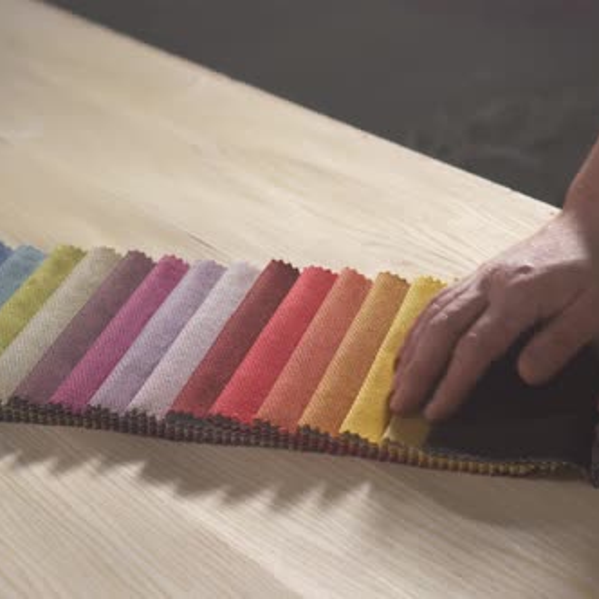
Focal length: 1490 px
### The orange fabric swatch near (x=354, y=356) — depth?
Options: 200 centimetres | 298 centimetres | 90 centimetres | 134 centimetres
90 centimetres

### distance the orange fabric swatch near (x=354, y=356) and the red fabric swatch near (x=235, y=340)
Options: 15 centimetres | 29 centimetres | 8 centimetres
8 centimetres

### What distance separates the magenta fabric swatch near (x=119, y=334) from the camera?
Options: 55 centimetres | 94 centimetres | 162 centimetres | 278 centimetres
94 centimetres

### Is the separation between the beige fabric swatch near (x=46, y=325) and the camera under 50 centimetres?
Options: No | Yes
No

